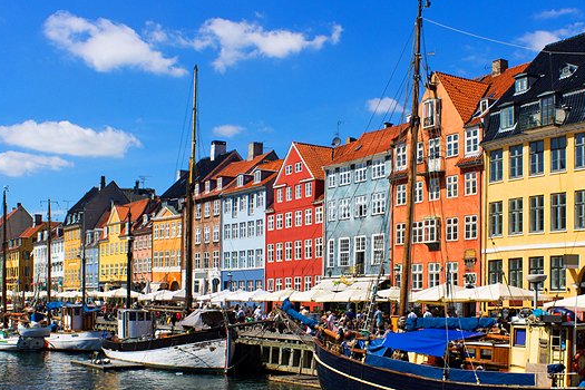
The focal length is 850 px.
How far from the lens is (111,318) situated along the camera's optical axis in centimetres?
7117

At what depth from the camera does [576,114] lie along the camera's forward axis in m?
44.7

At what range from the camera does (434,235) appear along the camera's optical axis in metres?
53.3

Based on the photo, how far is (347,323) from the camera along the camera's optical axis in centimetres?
4241

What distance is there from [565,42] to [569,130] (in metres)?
8.45

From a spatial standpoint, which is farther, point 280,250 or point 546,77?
point 280,250

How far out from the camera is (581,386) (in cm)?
2425

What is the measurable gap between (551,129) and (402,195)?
14.5 meters

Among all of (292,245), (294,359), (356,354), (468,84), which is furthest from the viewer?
(292,245)

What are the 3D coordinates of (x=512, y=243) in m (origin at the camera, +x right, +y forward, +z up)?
(12.55, 47.87, -2.77)

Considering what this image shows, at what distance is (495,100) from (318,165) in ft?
68.6

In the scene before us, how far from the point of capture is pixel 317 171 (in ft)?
229

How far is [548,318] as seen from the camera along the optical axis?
85.7ft

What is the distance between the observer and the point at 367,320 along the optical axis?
37.5 meters

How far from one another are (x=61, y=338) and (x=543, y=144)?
3652cm

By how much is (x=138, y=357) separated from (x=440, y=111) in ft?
80.2

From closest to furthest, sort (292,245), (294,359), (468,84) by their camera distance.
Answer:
(294,359)
(468,84)
(292,245)

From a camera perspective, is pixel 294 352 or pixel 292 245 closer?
pixel 294 352

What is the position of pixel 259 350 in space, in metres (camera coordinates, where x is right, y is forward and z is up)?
(-1.86, 46.91, -8.66)

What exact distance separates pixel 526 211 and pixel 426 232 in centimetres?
882

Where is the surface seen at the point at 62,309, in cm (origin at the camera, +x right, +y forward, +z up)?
(-1767, 6556, -881)

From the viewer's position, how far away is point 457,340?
28553 mm
